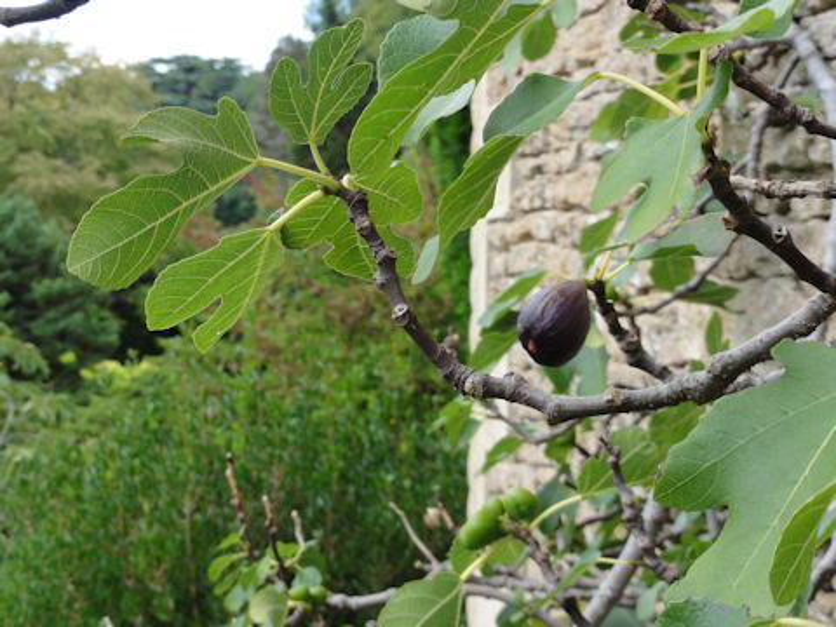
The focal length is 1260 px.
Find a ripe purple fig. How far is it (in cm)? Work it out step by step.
Location: (554, 323)
Opposite edges: (537, 361), (573, 281)
Size in pixels = sqrt((573 - 537)**2 + (361 - 281)**2) = 88 px
Actual size ~ 5.2 cm
Depth = focal length * actual size / size in pixels = 1260 * 5.2 / 88 = 74.5 cm
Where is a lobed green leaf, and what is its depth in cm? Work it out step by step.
Location: (162, 195)
Opposite edges: (80, 277), (241, 110)
Size in pixels = sqrt((241 - 80)**2 + (277 - 110)**2) = 232 px
Actual size ~ 11.6 cm
Depth = focal length * actual size / size in pixels = 1260 * 11.6 / 232 = 63.0 cm
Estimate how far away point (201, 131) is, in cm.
63.0
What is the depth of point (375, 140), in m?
0.605
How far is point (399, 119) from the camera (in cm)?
59.9
